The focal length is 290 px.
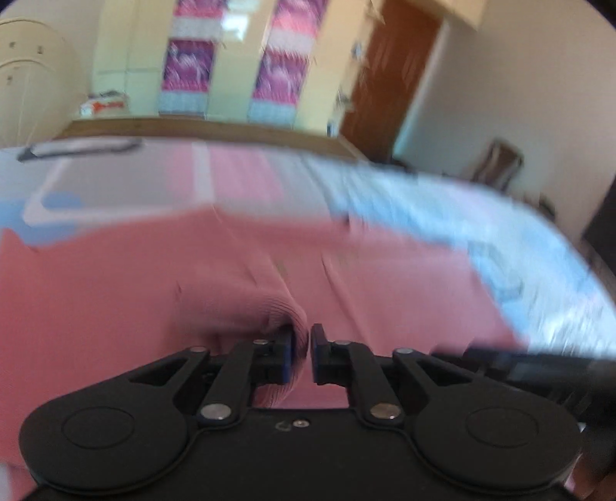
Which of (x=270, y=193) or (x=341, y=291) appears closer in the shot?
(x=341, y=291)

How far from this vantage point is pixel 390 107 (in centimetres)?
306.5

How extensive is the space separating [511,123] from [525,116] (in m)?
0.188

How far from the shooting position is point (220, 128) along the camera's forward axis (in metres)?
1.804

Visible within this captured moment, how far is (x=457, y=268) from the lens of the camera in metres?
0.335

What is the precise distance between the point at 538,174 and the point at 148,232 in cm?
281.8

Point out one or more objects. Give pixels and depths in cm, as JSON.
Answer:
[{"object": "chair", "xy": [497, 162], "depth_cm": 217.8}, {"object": "pink knit garment", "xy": [385, 285], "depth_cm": 27.8}]

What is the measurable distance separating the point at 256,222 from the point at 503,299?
0.332 m

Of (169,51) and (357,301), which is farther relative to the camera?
(169,51)

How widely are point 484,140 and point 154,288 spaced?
10.381 ft

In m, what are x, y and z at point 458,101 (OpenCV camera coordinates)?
(1.776, -1.806, 2.549)

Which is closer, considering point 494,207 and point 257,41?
point 494,207

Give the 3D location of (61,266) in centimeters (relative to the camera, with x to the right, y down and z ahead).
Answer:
(-20.3, 0.4, 18.0)

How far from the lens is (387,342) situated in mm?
229

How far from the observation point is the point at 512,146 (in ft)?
6.640

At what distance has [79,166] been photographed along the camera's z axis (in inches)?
11.55

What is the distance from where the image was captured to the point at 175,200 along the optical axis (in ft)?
0.966

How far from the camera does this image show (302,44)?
1.891m
